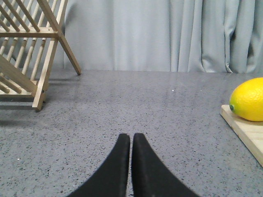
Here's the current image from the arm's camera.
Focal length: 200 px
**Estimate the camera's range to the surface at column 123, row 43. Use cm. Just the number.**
69.3

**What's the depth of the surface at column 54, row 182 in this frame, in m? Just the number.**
0.225

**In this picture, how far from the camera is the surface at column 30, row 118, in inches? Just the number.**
14.5

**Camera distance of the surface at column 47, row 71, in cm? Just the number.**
42.5

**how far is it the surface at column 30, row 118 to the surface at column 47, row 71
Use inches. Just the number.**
4.1

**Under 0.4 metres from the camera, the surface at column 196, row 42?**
No

